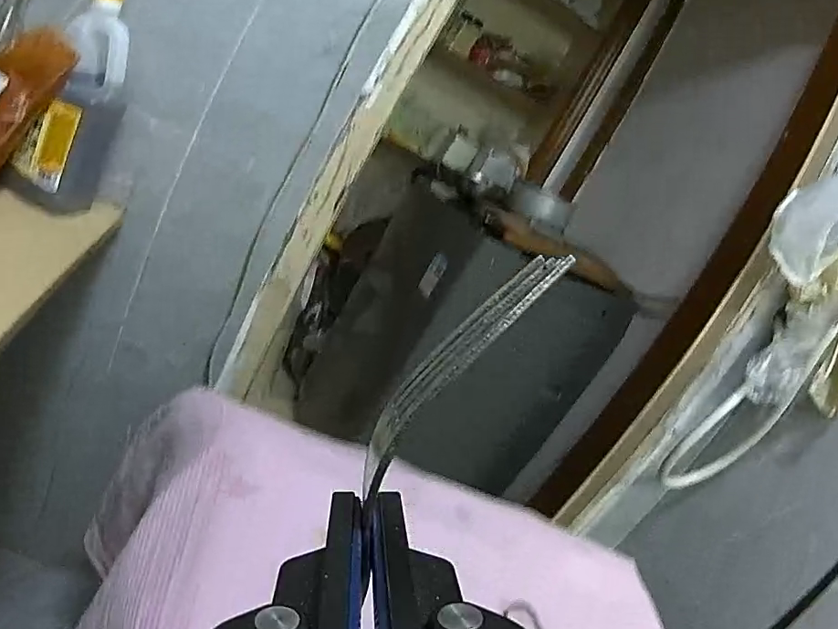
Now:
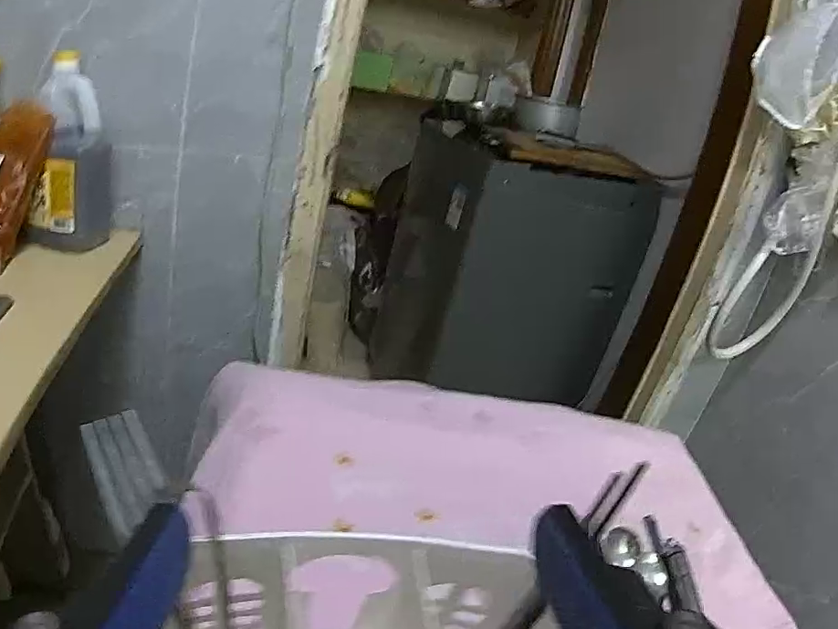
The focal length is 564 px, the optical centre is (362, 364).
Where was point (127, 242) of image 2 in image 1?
[107, 218]
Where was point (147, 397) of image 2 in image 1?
[79, 388]
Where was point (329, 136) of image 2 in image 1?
[351, 169]
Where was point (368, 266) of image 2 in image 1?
[317, 307]
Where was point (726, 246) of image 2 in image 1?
[697, 380]
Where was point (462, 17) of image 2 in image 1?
[476, 86]
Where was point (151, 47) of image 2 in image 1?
[201, 17]
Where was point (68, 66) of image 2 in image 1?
[110, 6]
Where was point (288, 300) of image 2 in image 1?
[255, 328]
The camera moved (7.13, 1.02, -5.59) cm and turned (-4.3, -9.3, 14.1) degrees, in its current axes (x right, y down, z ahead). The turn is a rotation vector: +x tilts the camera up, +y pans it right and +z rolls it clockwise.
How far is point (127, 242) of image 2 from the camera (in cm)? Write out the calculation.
Match in image 1: (107, 218)
Lens distortion: too large to triangulate
Depth by eye ≈ 68.1 cm
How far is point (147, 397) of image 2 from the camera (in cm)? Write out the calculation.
Match in image 1: (79, 388)
Lens distortion: too large to triangulate
Depth by eye ≈ 86.3 cm
